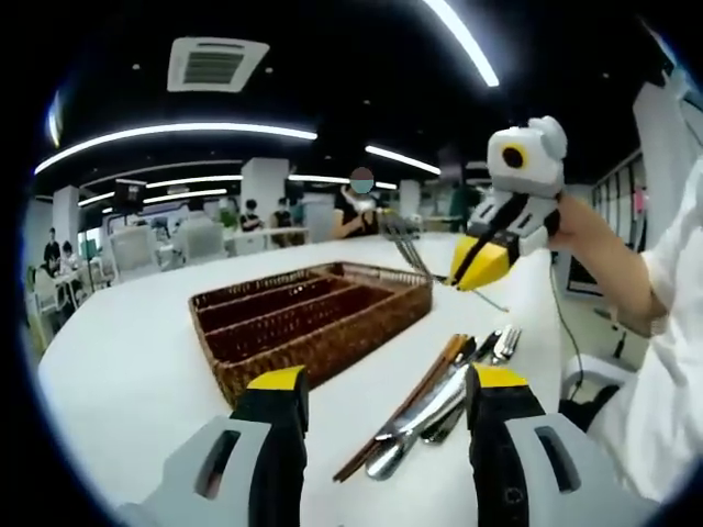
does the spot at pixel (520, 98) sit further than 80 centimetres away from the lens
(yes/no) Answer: yes
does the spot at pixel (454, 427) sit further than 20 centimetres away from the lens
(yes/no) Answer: no
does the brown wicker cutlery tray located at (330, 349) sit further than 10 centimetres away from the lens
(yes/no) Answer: yes
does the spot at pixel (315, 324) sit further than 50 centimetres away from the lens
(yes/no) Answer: no
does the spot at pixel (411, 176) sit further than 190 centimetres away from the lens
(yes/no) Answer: yes
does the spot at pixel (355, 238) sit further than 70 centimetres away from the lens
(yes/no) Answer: yes
